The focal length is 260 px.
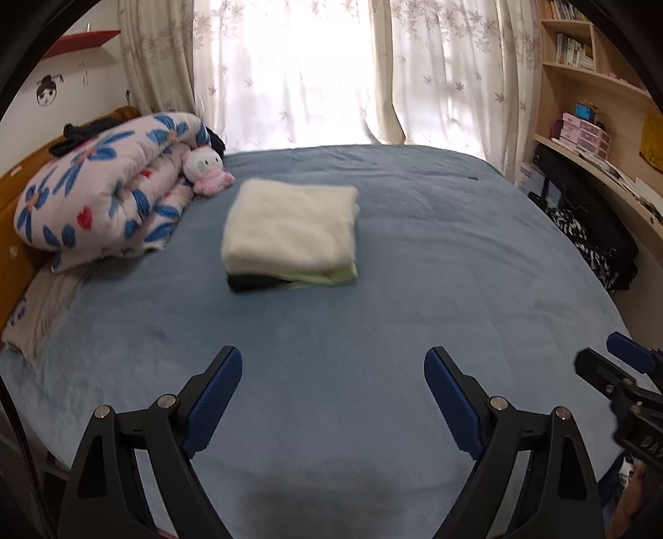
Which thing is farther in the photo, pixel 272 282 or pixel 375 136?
pixel 375 136

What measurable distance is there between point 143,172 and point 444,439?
886mm

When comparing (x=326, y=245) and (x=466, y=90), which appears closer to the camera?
(x=326, y=245)

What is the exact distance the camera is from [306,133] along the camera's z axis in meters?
1.129

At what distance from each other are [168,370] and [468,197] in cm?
91.9

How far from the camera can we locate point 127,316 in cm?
42.7

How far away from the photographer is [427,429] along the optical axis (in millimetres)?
281

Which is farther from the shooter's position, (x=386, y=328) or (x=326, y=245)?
(x=326, y=245)

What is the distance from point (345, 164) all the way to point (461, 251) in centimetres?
60.3

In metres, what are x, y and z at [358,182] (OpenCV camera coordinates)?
(0.090, -0.329, 0.791)

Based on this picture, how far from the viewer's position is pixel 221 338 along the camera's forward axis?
39.7 cm

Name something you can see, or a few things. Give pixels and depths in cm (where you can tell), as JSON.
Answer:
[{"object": "blue bed", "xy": [373, 331], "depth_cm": 39.7}, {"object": "rolled floral quilt", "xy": [108, 191]}, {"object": "pink plush toy", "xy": [206, 170], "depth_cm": 73.8}]

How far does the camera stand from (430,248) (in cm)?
54.3

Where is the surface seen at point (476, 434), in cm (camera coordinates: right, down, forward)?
(4.6, 4.7, 6.1)

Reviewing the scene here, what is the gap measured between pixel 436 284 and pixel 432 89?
44.53 inches

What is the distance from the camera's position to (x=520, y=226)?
0.616m

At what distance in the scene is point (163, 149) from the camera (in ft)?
1.897

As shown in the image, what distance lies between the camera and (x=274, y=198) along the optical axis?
551 mm
